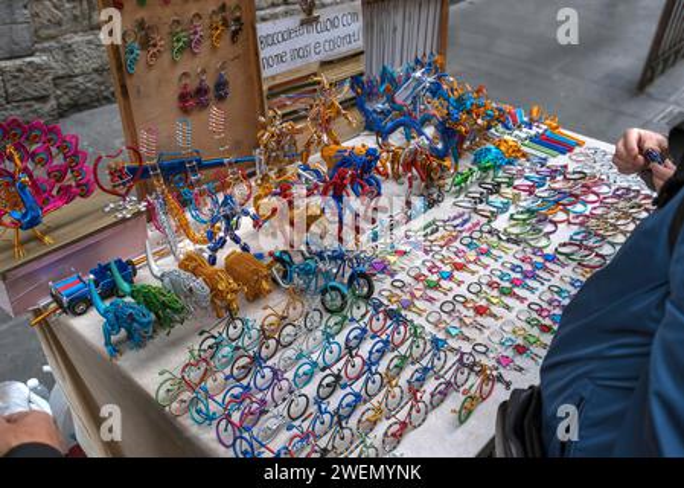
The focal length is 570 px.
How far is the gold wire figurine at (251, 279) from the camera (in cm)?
207.4
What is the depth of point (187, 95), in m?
2.40
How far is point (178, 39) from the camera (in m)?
2.29
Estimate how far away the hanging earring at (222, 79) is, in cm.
251.8
